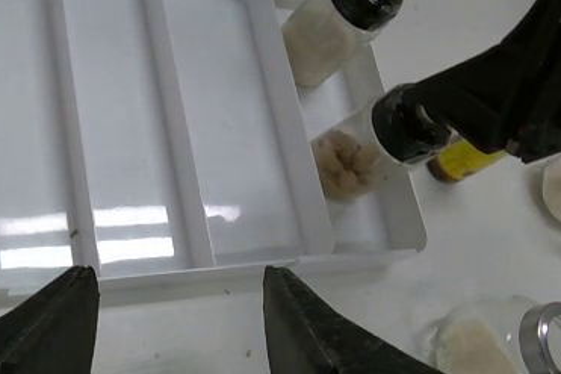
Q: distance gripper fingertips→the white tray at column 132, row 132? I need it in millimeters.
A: 310
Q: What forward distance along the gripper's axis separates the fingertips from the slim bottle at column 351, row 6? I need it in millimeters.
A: 325
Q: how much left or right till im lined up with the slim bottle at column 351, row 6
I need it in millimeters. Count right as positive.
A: 121
